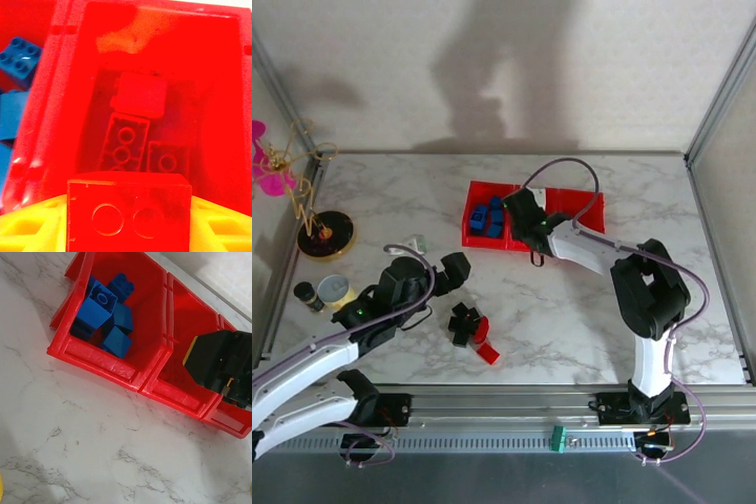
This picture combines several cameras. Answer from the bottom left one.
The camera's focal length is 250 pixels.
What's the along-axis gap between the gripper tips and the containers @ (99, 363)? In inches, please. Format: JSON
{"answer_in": 7.9}

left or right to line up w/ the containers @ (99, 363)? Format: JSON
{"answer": "left"}

